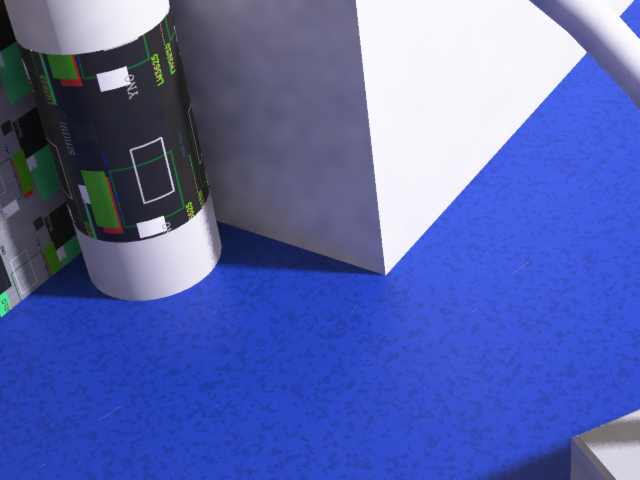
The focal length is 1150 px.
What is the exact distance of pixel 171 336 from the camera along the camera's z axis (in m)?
0.593

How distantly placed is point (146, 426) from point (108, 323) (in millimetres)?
83

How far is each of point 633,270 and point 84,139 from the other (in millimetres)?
286

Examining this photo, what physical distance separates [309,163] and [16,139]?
153 millimetres

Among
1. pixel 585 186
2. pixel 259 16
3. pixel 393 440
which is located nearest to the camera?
pixel 393 440

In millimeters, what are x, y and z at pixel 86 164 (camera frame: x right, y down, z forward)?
(-116, -37, 568)

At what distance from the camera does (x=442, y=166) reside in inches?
24.98

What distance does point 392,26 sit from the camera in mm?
548

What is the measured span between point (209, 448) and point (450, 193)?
0.706 ft

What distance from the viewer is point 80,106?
1.791 feet

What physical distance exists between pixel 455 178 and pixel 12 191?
244 millimetres

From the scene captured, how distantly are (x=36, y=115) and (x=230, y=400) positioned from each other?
0.608 ft

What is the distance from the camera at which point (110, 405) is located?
21.95 inches

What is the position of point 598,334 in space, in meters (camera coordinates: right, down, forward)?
(0.135, 0.046, 0.556)

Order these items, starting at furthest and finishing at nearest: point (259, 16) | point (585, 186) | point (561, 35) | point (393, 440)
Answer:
point (561, 35)
point (585, 186)
point (259, 16)
point (393, 440)

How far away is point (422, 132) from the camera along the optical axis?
603mm

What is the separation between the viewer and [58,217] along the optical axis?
0.637 meters

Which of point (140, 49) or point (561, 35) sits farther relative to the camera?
point (561, 35)

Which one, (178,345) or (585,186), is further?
(585,186)

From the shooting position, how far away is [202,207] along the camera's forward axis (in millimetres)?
612

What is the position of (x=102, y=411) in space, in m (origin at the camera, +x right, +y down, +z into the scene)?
(-0.105, 0.083, 0.555)

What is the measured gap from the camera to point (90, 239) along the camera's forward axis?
604mm

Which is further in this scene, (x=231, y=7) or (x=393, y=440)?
(x=231, y=7)
